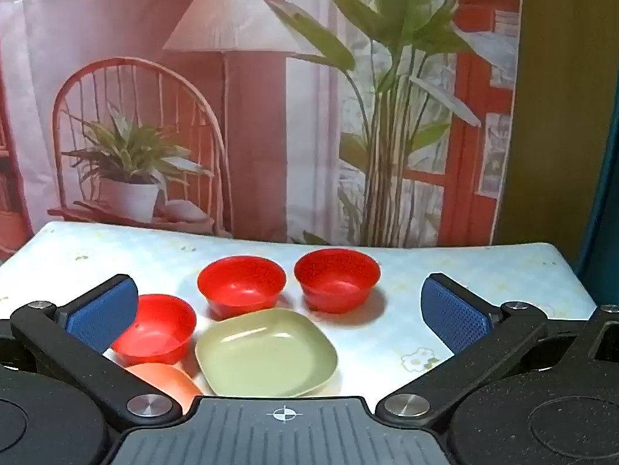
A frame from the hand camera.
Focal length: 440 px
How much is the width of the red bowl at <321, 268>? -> The estimated width of the red bowl at <321, 268> is 111mm.
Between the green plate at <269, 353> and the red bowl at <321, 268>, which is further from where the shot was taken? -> Between the red bowl at <321, 268> and the green plate at <269, 353>, the object deeper in the scene is the red bowl.
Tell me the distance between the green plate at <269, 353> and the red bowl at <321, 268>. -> The real-world distance between the green plate at <269, 353> and the red bowl at <321, 268> is approximately 172mm.
